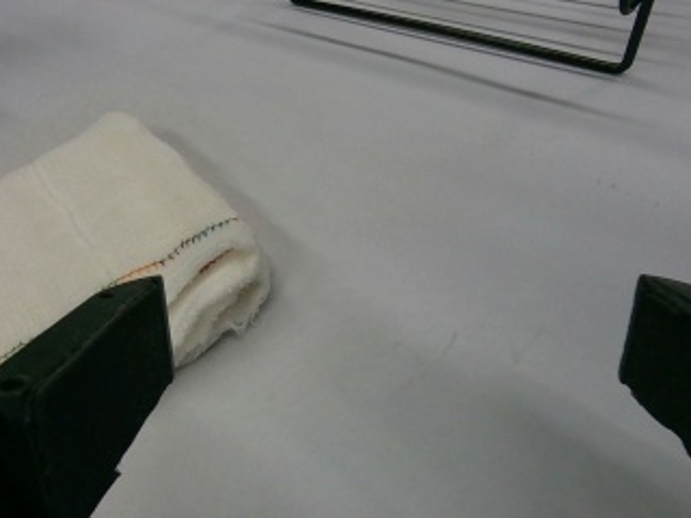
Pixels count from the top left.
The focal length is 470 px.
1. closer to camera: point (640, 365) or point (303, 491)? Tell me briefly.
It looks like point (640, 365) is nearer.
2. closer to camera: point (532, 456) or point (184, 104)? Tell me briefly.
It looks like point (532, 456) is nearer.
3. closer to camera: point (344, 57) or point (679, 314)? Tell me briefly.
It looks like point (679, 314) is nearer.
